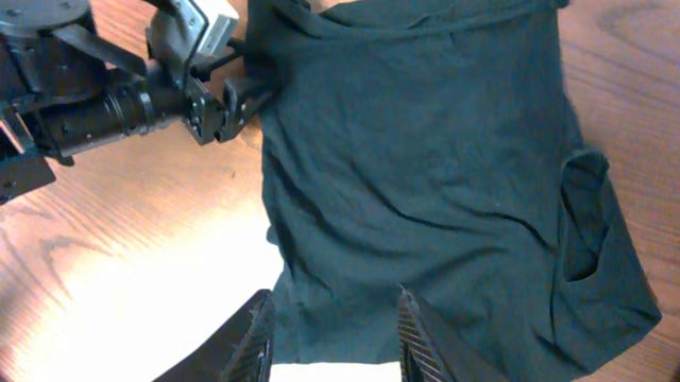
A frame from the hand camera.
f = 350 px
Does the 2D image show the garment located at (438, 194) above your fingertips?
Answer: Yes.
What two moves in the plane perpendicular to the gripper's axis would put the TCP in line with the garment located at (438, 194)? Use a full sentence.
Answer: To line the gripper up with the garment located at (438, 194) in its own frame, it should move 3.8 inches right and 2.9 inches down.
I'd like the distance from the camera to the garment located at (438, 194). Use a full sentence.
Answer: From the viewpoint of this photo, the garment is 13.3 inches away.
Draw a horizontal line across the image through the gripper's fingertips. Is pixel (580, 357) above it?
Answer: No.
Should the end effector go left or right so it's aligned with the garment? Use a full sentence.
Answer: Relative to the end effector, the garment falls on the right.
